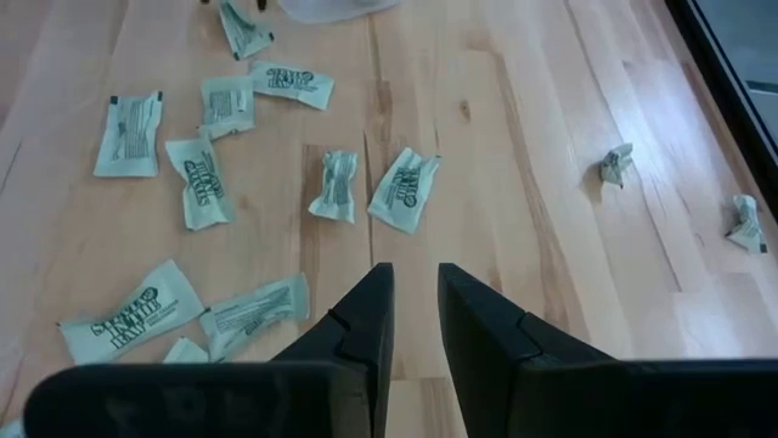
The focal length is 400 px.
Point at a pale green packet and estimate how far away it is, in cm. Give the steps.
Pixel: (282, 80)
Endpoints: (249, 72), (330, 94)
Size in pixels = √((330 − 249)² + (94 − 72)²) = 84 px
Real size ≈ 6.0 cm
Depth = focal length × real size ÷ size in pixels = 400 × 6.0 ÷ 84 = 28.6 cm
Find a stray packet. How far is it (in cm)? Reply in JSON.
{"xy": [163, 304], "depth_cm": 21.2}
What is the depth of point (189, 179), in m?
0.241
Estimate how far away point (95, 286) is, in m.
0.210
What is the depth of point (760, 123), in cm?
36.6
